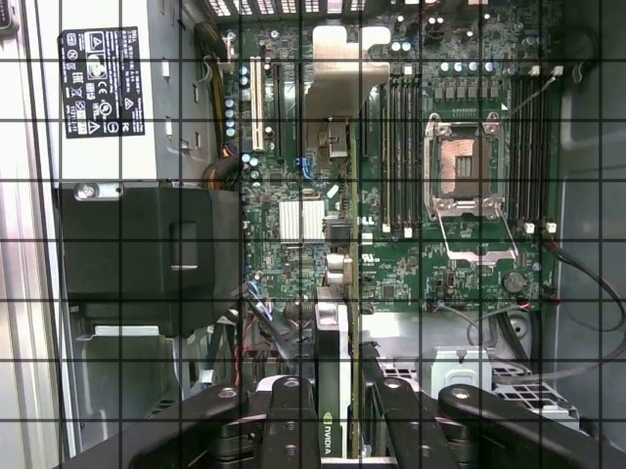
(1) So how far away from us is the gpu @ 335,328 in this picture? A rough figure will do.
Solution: Around 13 cm
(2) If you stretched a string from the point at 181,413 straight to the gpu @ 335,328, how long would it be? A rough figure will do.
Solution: Around 6 cm
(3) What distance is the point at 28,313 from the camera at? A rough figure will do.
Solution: Around 42 cm
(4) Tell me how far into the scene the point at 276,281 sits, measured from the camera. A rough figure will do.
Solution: Around 39 cm
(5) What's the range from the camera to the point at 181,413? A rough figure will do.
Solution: Around 9 cm
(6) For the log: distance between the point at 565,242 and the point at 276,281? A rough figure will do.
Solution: Around 28 cm
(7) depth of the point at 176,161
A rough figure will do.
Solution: Around 27 cm
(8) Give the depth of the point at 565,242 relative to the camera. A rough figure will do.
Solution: Around 36 cm
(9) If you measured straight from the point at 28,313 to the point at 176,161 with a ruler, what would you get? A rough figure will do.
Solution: Around 29 cm
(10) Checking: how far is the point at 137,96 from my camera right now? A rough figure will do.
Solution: Around 23 cm
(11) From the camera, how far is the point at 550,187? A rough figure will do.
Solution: Around 37 cm
